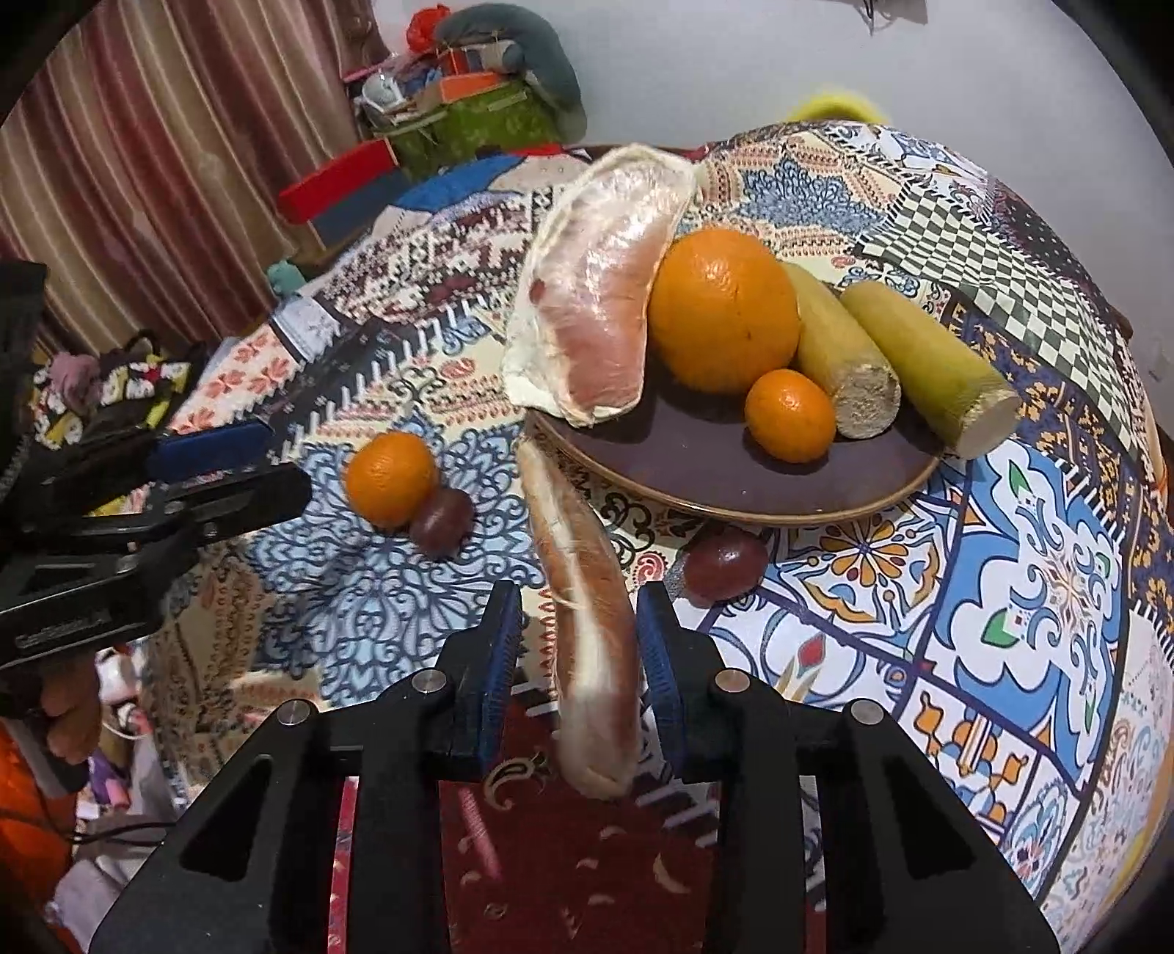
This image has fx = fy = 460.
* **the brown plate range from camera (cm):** 15.5
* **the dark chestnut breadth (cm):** 2.0
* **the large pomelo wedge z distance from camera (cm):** 14.8
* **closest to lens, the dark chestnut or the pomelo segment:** pomelo segment
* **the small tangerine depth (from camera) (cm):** 13.6
